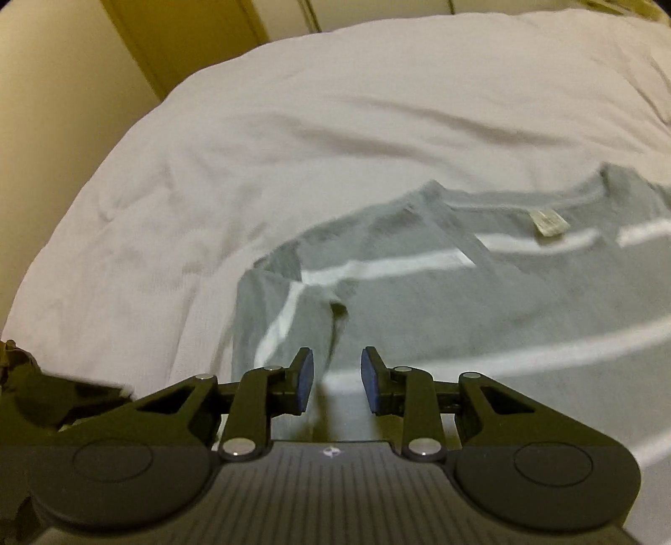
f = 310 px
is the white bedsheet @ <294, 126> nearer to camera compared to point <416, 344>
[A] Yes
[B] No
[B]
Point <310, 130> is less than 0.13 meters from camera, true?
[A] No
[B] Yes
[A]
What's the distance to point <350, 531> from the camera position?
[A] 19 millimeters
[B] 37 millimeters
[B]
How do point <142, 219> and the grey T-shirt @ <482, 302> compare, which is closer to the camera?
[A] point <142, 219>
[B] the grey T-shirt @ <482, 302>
[B]
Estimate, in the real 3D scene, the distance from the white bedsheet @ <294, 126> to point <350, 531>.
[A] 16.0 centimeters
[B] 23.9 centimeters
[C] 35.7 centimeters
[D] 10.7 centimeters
[C]
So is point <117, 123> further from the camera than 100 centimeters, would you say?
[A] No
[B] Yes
[B]
